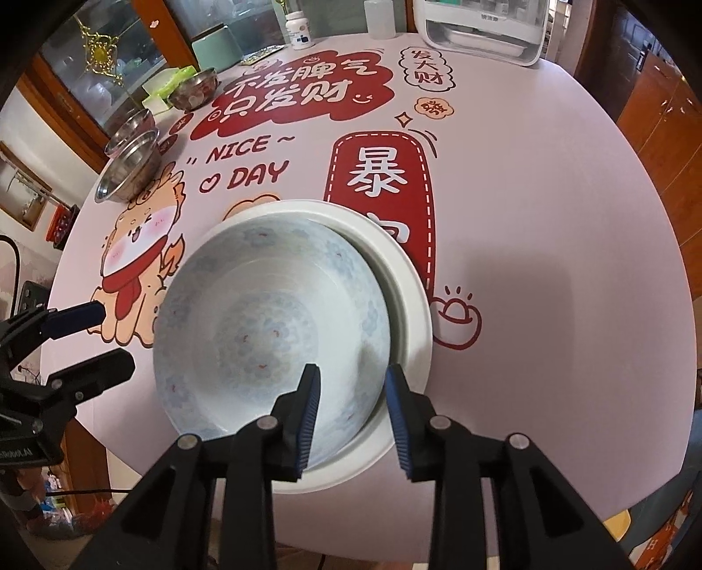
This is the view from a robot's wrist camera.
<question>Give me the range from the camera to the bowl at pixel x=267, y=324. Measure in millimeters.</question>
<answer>about 185 mm</answer>
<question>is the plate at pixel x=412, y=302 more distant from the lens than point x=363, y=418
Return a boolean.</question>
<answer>true</answer>
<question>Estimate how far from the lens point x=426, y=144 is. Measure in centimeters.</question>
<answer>about 23.8 cm</answer>
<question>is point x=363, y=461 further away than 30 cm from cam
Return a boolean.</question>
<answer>false</answer>
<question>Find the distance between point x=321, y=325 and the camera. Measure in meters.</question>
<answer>about 0.178 m</answer>
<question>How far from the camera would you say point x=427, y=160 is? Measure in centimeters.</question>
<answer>about 23.1 cm</answer>
